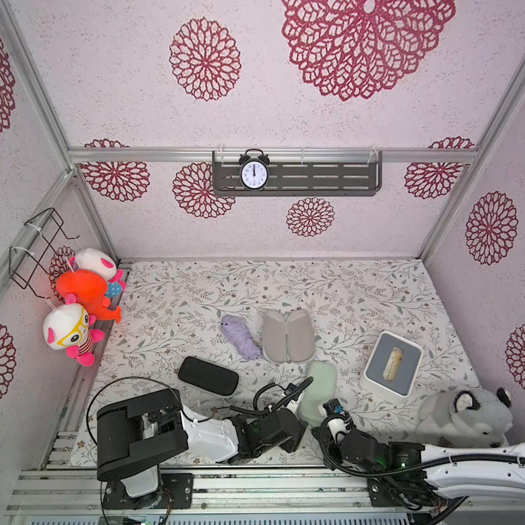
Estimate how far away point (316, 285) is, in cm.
116.7
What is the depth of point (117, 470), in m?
0.446
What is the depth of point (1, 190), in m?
0.720
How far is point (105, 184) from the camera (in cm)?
103.8
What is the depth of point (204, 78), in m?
0.811
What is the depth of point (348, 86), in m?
0.828
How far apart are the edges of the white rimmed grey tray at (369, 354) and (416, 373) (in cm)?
13.7
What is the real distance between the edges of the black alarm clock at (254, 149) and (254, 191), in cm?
12.4
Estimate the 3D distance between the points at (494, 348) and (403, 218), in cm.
50.1
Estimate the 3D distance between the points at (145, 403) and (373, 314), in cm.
82.8
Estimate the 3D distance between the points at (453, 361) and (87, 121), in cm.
125.1
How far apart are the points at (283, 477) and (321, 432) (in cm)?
14.3
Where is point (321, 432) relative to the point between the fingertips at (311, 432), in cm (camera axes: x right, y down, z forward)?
1.6, -2.3, -5.0
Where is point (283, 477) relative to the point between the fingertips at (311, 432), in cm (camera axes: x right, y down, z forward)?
-7.4, 8.8, -4.5
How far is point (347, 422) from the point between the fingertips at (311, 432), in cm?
14.2
